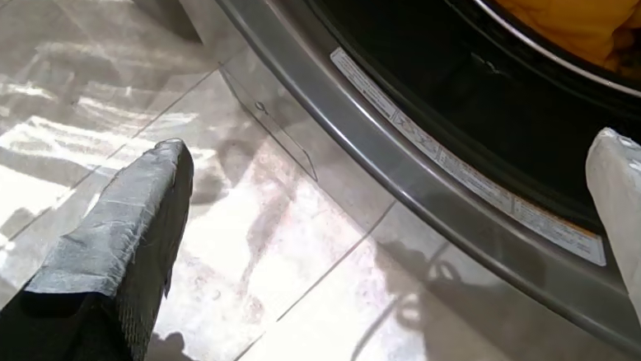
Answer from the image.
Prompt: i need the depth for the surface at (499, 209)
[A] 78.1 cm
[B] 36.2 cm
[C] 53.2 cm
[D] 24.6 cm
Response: B

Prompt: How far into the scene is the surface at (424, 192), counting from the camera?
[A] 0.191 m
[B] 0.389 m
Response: B

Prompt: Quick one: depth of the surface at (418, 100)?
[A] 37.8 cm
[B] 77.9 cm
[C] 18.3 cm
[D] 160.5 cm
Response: A

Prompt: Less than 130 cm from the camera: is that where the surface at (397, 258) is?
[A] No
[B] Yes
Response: B

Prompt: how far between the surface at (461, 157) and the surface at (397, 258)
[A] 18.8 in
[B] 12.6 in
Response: B

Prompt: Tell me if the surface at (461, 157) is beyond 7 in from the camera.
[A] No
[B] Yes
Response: B

